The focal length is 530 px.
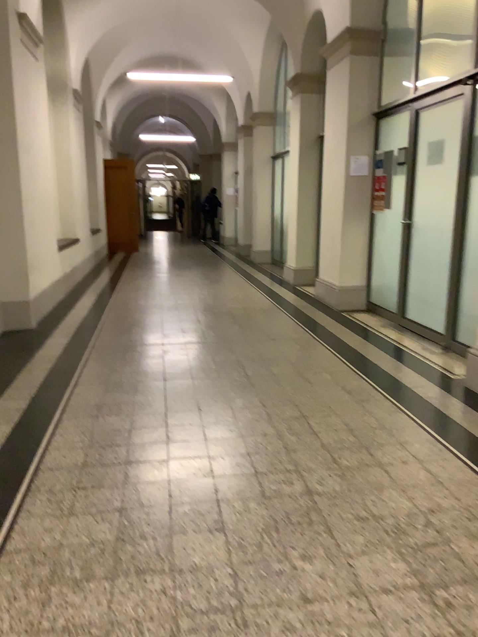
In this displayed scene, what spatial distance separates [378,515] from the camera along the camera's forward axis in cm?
212

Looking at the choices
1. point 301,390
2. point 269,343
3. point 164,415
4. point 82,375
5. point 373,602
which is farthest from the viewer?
point 269,343

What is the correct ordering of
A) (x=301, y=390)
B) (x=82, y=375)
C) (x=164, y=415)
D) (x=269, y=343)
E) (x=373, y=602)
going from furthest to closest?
(x=269, y=343), (x=82, y=375), (x=301, y=390), (x=164, y=415), (x=373, y=602)

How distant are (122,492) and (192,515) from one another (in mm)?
353

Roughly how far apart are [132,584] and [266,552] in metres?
0.48

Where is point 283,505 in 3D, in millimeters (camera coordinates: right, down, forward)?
(190, 803, 2189)

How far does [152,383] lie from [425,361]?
2.15 metres

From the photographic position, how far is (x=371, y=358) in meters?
4.25

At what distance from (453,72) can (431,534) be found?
12.0ft

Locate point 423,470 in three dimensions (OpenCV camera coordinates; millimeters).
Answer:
(867, 744, 2471)

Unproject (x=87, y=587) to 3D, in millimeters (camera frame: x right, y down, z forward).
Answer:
(-489, 894, 1711)

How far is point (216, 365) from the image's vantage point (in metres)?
4.07

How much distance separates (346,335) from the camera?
4906mm

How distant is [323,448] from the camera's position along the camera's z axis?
2705mm

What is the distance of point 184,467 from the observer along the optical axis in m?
2.50

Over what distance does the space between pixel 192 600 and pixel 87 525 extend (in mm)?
587

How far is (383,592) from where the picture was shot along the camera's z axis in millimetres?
1694

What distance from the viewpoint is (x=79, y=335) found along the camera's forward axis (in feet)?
16.1

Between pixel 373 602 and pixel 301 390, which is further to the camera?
pixel 301 390

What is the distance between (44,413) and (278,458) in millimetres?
1474

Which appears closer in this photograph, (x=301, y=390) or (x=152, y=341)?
(x=301, y=390)

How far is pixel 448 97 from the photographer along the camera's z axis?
441cm
